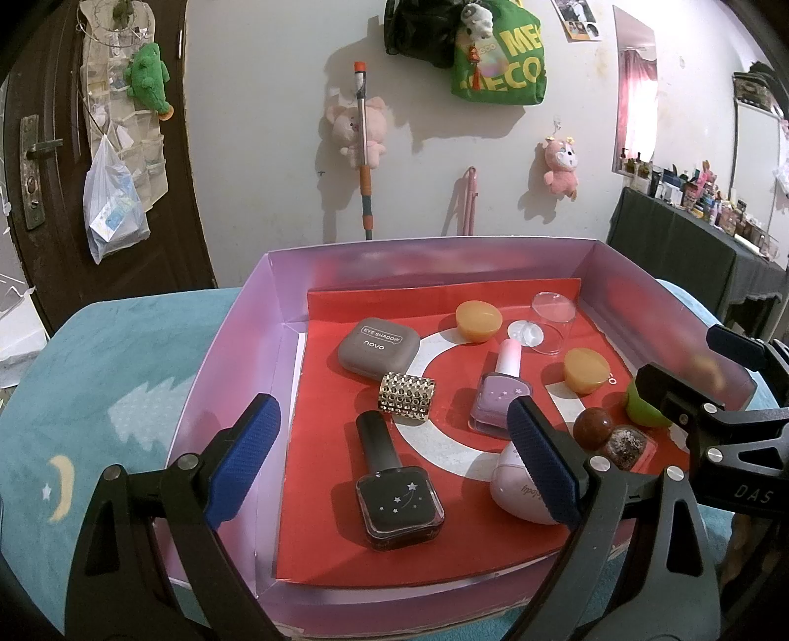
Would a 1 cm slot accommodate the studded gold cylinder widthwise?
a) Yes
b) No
b
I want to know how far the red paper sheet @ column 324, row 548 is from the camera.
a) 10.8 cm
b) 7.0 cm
a
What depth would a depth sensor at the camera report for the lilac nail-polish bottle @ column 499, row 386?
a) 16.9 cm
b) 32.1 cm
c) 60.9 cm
a
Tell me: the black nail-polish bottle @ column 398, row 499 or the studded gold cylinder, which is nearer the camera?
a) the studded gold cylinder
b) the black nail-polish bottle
b
